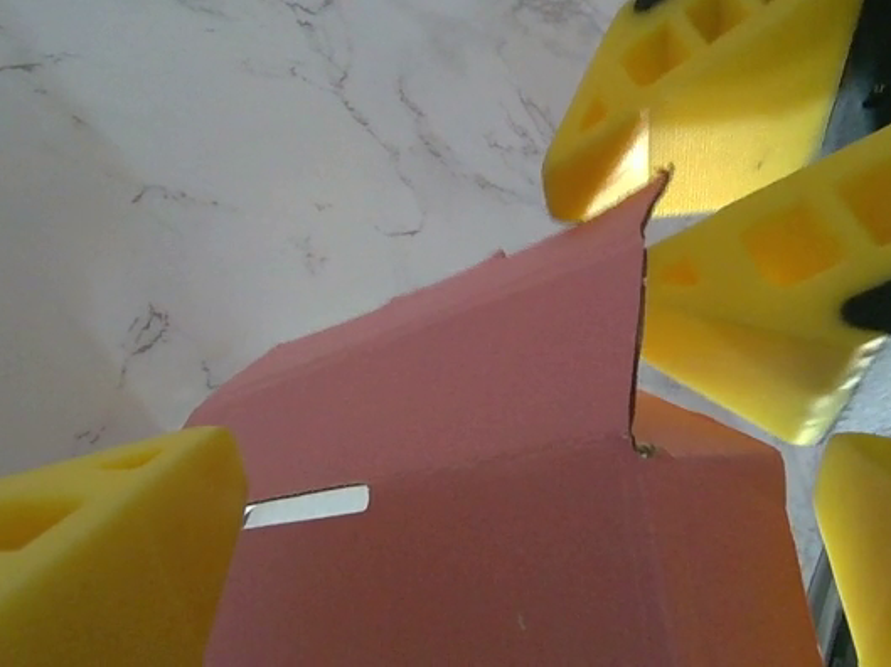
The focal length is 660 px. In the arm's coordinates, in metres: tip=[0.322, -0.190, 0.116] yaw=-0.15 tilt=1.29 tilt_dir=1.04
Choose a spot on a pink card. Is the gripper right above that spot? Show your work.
Pink card: pixel (475, 499)
Where the gripper would land: (161, 542)
Error right in the image: about -0.009 m (as if seen from straight overhead; perspective puts the point's pixel right of the landing spot)
Error up in the image: about -0.006 m (as if seen from straight overhead; perspective puts the point's pixel above the landing spot)
Image right, in the arm's axes = (cos(yaw), sin(yaw)) = (cos(-0.15), sin(-0.15)) = (0.989, -0.149)
Image up, in the arm's axes = (-sin(yaw), cos(yaw)) = (0.149, 0.989)
Move = error right * image right + error up * image up = -0.009 * (0.989, -0.149) + (-0.006) * (0.149, 0.989) = (-0.010, -0.005) m
New position = tip + move = (0.322, -0.190) + (-0.010, -0.005) = (0.312, -0.195) m
Length of the move = sqrt((-0.010)^2 + (-0.005)^2) = 0.011 m
Lined up (within 0.02 m)? 0.011 < 0.02, so yes
